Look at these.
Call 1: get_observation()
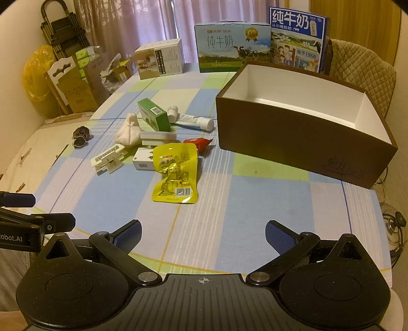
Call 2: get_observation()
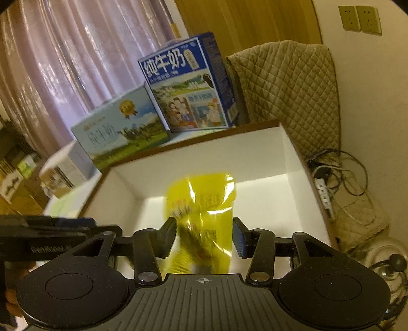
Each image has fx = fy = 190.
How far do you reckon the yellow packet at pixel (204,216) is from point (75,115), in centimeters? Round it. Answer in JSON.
{"estimate_cm": 174}
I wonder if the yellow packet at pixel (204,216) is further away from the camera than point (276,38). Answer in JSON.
{"estimate": false}
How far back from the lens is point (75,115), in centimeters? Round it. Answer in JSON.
{"estimate_cm": 134}
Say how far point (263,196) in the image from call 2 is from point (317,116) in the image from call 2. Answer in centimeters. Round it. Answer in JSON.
{"estimate_cm": 53}
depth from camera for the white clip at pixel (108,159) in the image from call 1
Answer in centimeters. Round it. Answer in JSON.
{"estimate_cm": 37}
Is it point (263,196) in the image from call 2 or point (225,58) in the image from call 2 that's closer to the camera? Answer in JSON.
{"estimate": "point (263,196) in the image from call 2"}
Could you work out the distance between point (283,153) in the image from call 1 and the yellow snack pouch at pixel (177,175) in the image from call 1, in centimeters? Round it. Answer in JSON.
{"estimate_cm": 20}
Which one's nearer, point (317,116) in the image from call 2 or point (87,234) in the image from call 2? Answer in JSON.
{"estimate": "point (87,234) in the image from call 2"}
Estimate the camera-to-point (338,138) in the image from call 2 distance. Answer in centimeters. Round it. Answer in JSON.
{"estimate_cm": 68}
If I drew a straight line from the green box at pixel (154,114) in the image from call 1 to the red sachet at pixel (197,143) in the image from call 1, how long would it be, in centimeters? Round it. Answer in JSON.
{"estimate_cm": 13}
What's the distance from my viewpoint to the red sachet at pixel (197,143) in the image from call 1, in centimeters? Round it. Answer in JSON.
{"estimate_cm": 37}
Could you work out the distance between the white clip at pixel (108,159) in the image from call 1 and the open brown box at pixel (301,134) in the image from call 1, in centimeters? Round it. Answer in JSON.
{"estimate_cm": 37}
